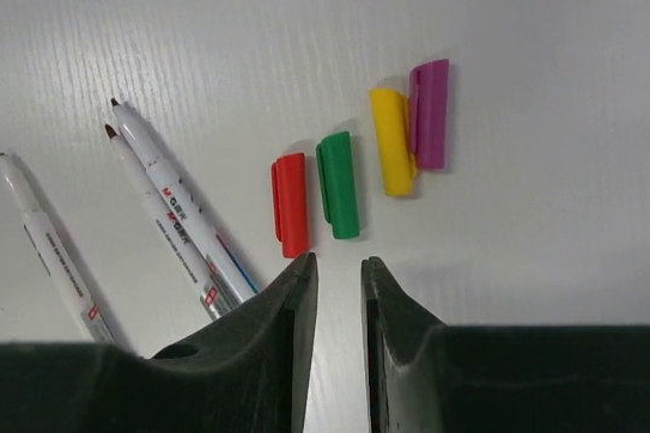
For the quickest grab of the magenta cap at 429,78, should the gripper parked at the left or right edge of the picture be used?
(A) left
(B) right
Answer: B
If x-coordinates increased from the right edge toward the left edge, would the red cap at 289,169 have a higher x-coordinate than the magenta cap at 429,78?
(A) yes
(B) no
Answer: A
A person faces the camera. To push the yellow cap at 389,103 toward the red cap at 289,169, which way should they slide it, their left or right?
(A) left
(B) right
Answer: B
